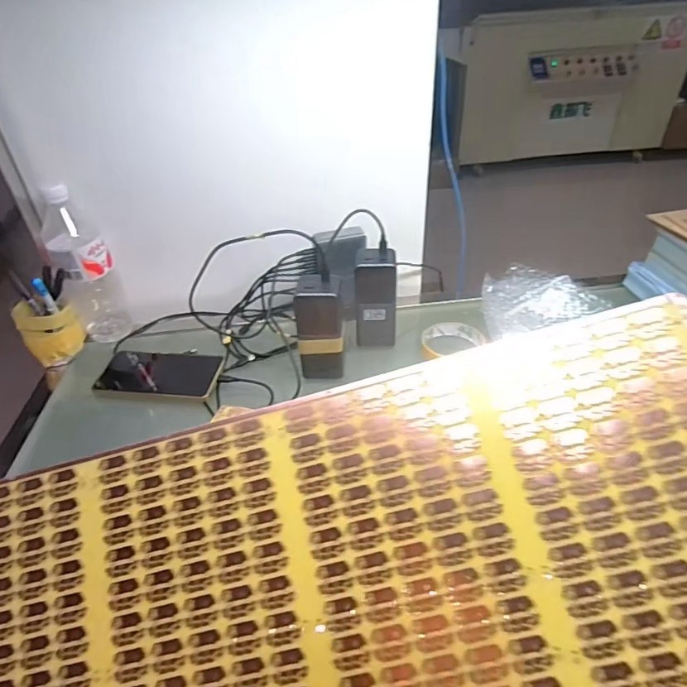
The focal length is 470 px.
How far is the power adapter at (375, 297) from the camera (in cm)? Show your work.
Edge pixels: (375, 248), (375, 347)
Real size ~ 13.3 cm
Apparent size = 347 - 248 = 99 px
Depth = focal length * real size / apparent size = 470 * 13.3 / 99 = 63.1 cm
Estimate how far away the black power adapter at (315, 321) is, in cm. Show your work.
Edge pixels: (315, 274), (324, 380)
Real size ~ 13.1 cm
Apparent size = sqrt((324 - 315)**2 + (380 - 274)**2) = 106 px
Depth = focal length * real size / apparent size = 470 * 13.1 / 106 = 58.1 cm
